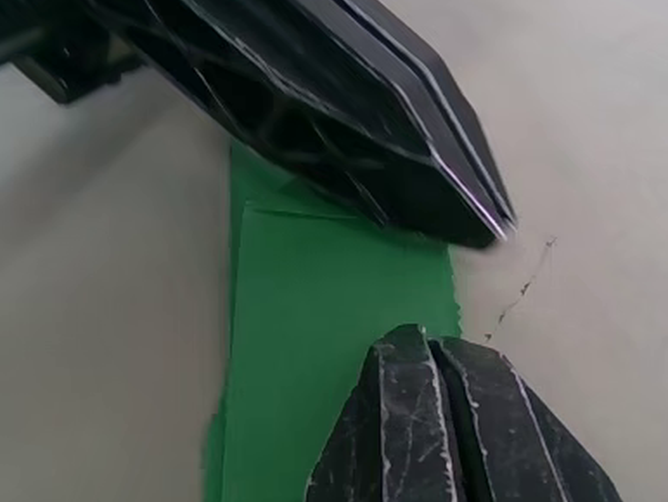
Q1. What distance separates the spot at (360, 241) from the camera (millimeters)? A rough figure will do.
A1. 116mm.

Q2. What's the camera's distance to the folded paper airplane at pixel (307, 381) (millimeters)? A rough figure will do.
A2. 99mm.

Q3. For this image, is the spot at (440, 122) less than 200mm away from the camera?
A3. Yep.

